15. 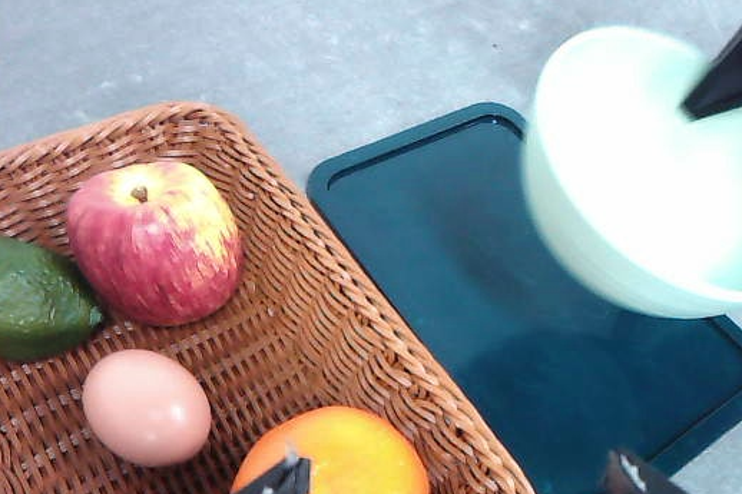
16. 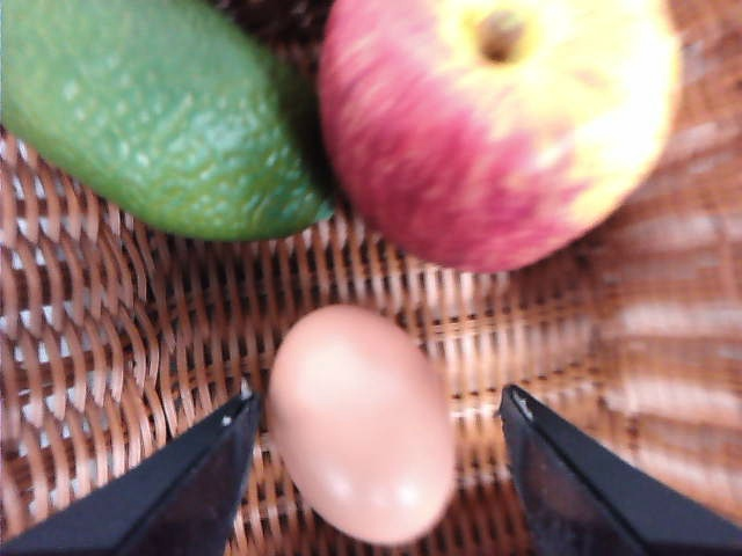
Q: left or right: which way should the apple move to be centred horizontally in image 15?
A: right
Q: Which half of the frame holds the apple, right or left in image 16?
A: right
